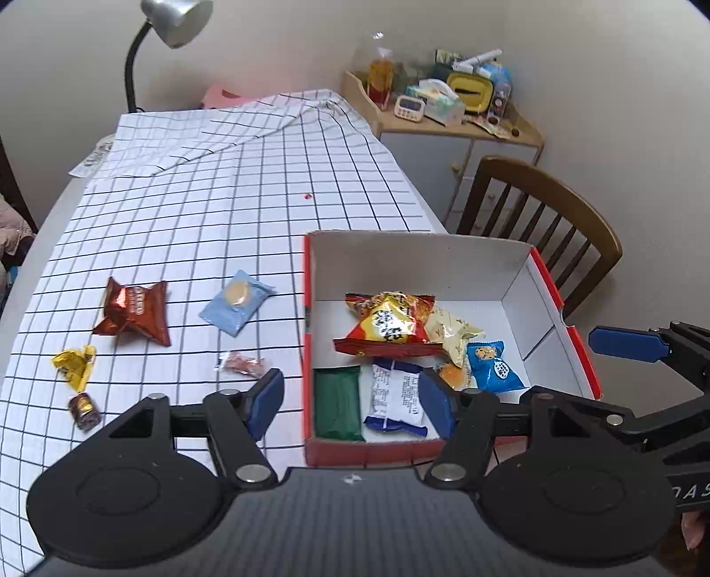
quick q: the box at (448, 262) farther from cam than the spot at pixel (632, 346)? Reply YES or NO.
YES
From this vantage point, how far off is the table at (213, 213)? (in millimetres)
The range from the camera to the table at (213, 213) is 516 millimetres.
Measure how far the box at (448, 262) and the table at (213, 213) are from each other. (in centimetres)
The box at (448, 262) and the table at (213, 213) are 38.5 centimetres apart.
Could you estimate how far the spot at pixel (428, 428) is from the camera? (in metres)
In camera coordinates, the spot at pixel (428, 428) has a depth of 0.323 metres.
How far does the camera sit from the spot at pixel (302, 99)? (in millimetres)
Relative to the camera, the spot at pixel (302, 99) sits at a depth of 790 millimetres.
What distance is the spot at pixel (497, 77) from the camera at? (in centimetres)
The spot at pixel (497, 77) appears at a camera distance of 85.8 centimetres.
